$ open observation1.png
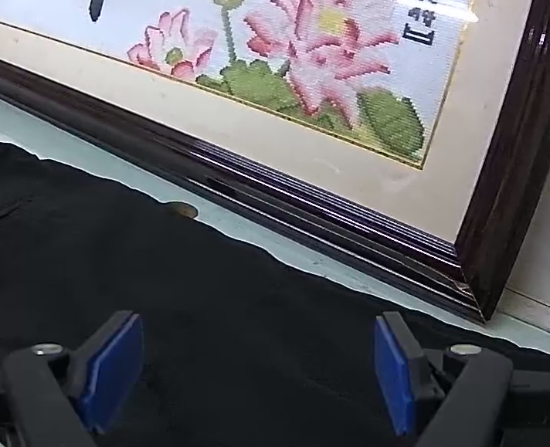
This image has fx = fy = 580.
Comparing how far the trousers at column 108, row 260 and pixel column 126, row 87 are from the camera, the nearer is the trousers at column 108, row 260.
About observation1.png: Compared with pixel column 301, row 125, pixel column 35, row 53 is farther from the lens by 158 mm.
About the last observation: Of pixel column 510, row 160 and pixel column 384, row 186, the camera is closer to pixel column 510, row 160.
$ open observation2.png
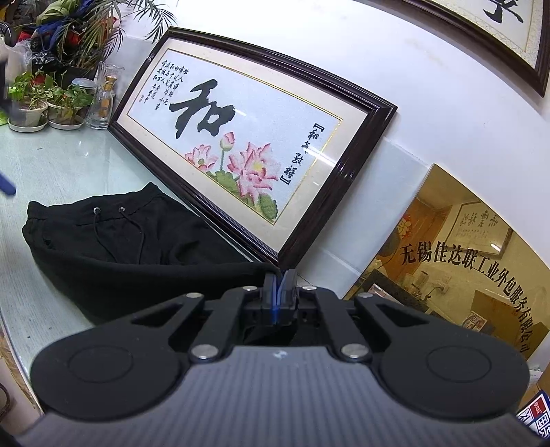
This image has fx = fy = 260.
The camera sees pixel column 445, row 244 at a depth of 473 mm.
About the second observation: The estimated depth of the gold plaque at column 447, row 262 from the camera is 471 mm.
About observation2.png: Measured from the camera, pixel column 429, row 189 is 484 mm away.
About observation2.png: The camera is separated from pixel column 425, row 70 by 474 mm.
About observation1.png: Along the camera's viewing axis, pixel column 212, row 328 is 358 mm out.
